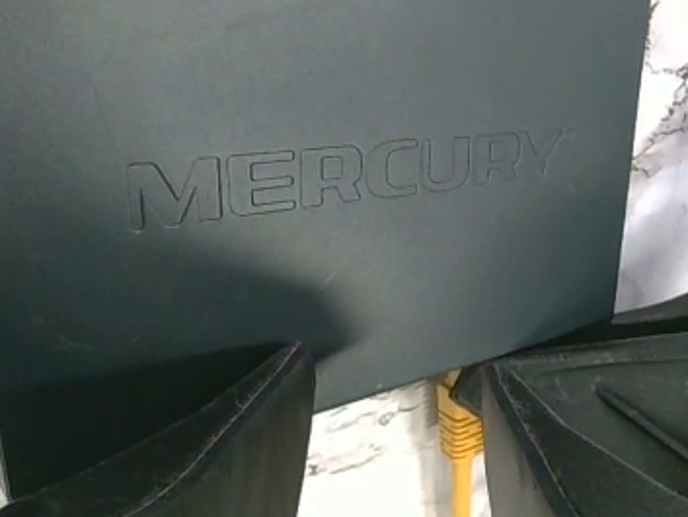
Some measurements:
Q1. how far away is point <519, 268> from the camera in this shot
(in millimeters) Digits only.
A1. 184

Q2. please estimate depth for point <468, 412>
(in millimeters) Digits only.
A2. 200

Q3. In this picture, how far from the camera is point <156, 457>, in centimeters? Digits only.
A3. 9.7

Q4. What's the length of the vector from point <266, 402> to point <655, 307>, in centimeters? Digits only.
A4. 13.9

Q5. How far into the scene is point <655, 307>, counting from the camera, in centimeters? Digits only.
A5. 21.6

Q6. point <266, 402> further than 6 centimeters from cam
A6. Yes

